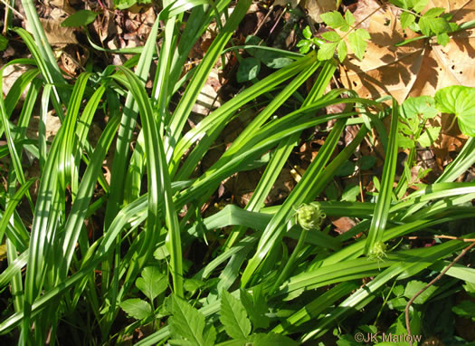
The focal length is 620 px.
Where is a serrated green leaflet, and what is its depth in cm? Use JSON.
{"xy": [233, 317], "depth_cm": 43.4}
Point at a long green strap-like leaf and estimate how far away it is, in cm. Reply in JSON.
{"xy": [157, 187], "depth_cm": 46.5}
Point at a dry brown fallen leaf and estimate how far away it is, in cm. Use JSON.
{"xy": [56, 33], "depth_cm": 63.5}
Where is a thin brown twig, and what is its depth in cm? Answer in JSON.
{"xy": [263, 20], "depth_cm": 62.8}
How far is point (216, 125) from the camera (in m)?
0.52
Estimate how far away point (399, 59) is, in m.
0.59
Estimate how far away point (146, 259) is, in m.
0.49
